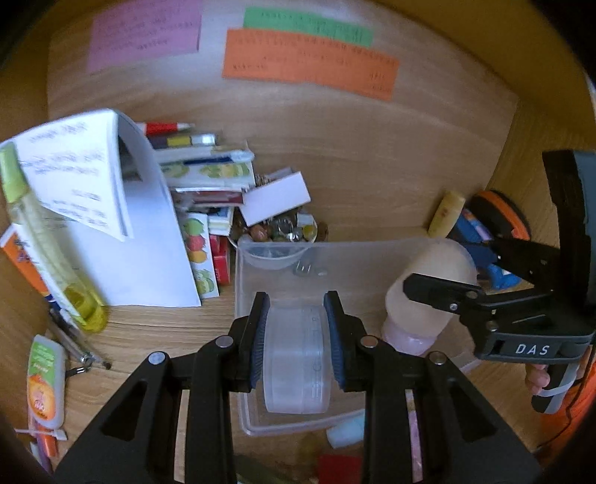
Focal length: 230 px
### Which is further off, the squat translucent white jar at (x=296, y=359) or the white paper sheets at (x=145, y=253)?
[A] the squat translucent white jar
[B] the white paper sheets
B

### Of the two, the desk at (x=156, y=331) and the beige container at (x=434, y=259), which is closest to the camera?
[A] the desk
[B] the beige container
B

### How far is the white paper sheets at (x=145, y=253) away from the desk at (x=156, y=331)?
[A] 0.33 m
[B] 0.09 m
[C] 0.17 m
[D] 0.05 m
B

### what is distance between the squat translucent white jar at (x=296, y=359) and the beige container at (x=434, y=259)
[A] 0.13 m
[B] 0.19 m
A

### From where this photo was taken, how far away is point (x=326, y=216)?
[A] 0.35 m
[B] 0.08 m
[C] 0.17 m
A

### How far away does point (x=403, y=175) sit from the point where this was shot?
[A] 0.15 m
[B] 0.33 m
B

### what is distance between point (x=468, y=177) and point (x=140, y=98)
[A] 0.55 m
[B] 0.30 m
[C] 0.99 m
A

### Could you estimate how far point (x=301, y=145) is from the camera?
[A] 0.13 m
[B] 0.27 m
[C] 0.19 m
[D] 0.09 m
B

